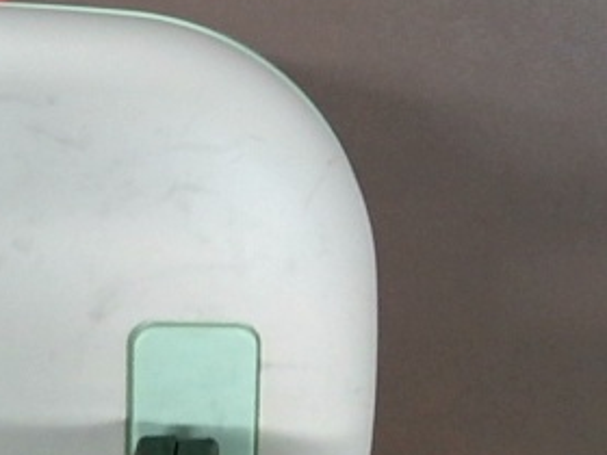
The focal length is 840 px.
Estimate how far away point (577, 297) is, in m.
0.347
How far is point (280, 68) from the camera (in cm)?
33.3
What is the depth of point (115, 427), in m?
0.163
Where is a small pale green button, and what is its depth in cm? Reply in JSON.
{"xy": [191, 373], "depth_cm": 16.1}
